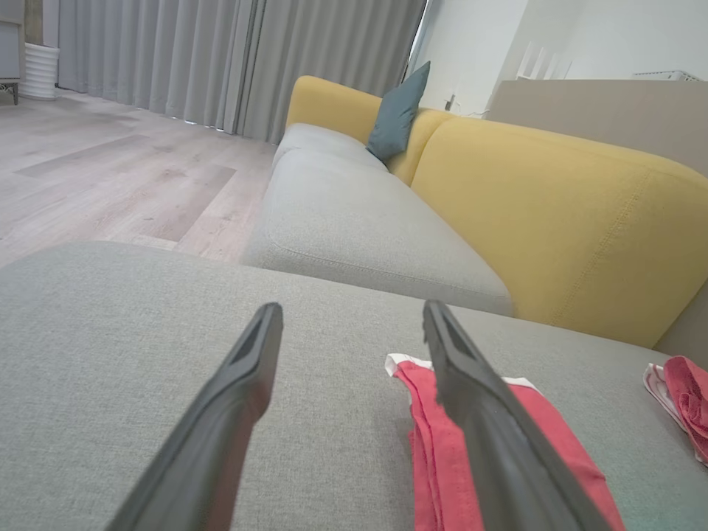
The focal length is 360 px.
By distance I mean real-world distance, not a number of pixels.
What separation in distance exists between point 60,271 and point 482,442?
17.16 inches

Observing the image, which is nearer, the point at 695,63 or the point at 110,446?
the point at 110,446

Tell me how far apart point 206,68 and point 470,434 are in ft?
12.922

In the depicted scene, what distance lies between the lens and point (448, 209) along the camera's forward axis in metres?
1.263

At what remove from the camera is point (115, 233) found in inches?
46.21

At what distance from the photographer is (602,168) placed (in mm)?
715

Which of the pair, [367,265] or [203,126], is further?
[203,126]

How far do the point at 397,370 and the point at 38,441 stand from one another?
23.0 cm

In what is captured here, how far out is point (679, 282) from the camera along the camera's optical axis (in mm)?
697

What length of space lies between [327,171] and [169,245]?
58.4cm

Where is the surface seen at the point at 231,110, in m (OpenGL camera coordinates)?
(-1.146, 1.454, -3.422)

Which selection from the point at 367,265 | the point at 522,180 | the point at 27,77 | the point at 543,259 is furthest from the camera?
the point at 27,77

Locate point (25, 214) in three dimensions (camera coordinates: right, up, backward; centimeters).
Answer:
(-106.0, 16.5, -112.3)

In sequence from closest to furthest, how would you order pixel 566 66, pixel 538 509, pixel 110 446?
pixel 538 509 → pixel 110 446 → pixel 566 66

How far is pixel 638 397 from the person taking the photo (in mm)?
423

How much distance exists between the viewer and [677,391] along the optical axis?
387mm

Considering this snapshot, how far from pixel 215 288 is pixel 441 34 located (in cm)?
304.0

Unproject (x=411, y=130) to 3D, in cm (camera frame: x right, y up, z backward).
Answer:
(28.7, 67.9, -184.0)

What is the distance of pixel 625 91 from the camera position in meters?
1.054

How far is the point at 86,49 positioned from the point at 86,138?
5.747 ft

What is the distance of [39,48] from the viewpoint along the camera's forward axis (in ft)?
8.000

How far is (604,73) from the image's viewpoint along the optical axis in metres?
1.496

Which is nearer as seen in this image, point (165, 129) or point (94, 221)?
point (94, 221)
